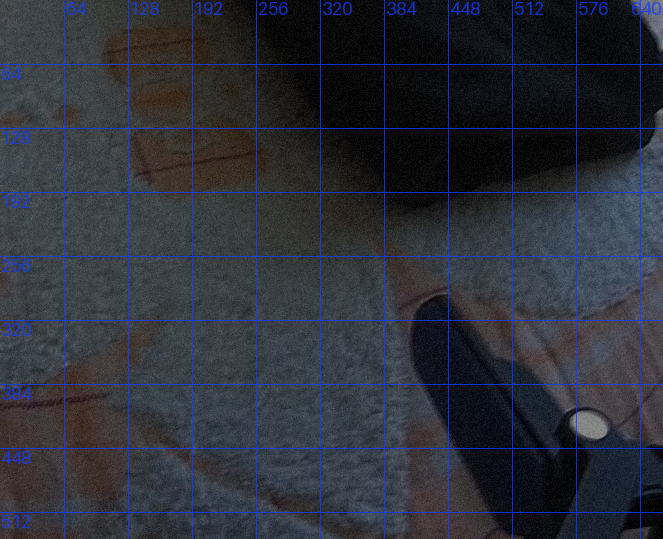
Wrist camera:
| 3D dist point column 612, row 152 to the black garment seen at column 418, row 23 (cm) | 14 |
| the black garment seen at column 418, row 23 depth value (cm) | 18 |
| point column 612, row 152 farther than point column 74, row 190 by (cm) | 10 |
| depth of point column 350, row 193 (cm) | 20 |
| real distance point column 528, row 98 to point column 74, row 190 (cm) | 16 |
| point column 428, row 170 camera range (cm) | 18 |
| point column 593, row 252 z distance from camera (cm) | 22 |
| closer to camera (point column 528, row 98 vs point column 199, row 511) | point column 199, row 511 |
